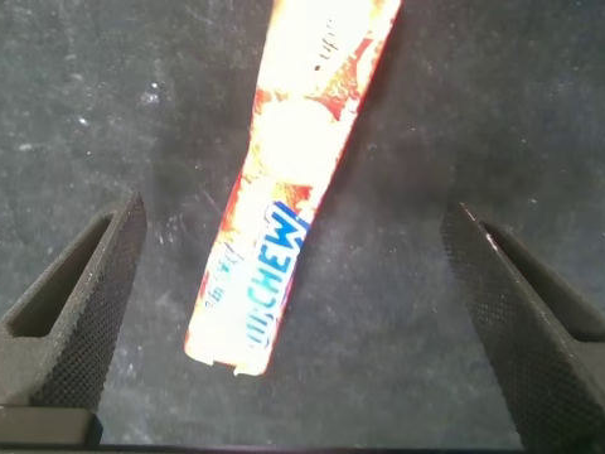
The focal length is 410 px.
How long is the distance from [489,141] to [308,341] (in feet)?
0.299

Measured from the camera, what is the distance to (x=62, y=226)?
13.2 centimetres

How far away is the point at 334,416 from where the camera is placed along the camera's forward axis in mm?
171

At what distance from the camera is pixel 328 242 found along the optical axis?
0.456 feet

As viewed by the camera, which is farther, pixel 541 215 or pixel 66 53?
pixel 541 215

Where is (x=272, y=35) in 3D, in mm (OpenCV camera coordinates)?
(-8, -48, 102)

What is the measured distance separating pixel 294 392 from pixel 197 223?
0.081 metres

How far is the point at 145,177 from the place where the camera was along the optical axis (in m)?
0.127

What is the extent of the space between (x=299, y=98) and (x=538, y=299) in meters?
0.071

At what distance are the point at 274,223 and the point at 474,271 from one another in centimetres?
5.6

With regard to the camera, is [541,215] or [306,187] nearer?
[306,187]

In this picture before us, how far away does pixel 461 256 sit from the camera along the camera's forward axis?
0.406ft

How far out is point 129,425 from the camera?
16.9 centimetres

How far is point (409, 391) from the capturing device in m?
0.166

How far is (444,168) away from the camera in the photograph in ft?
0.429

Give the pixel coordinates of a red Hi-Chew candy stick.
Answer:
(291, 188)

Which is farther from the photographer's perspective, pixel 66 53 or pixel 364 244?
pixel 364 244

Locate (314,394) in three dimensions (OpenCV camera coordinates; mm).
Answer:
(5, 67, 165)
